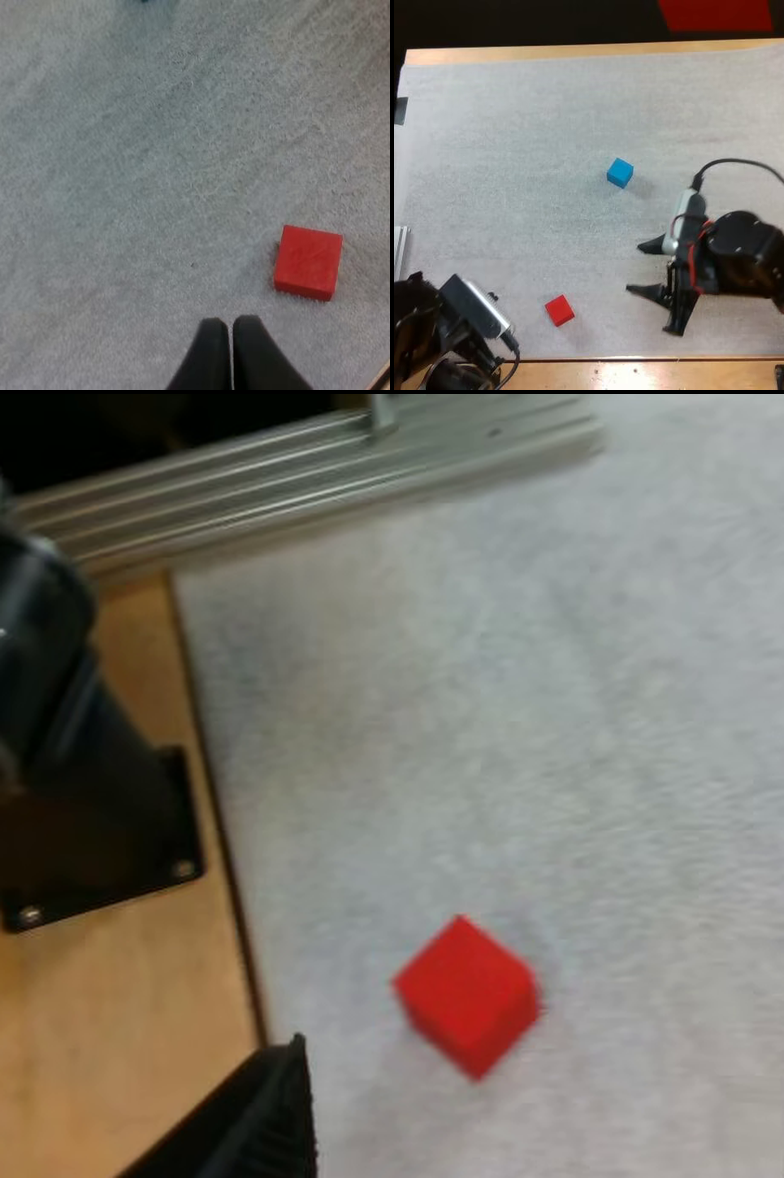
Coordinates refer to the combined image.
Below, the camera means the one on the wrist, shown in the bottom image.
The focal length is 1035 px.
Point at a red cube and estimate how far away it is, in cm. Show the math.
Position in the image: (467, 996)
Endpoints: (421, 950), (519, 1040)
Size in the image = sqrt((519 - 421)**2 + (1040 - 950)**2) = 133 px
Actual size ~ 5.2 cm
Depth = focal length * actual size / size in the image = 1035 * 5.2 / 133 = 40.5 cm
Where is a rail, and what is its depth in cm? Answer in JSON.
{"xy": [309, 461], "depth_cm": 59.6}
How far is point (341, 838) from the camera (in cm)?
47.0
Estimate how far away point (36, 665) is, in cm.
34.2
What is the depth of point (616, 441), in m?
0.604
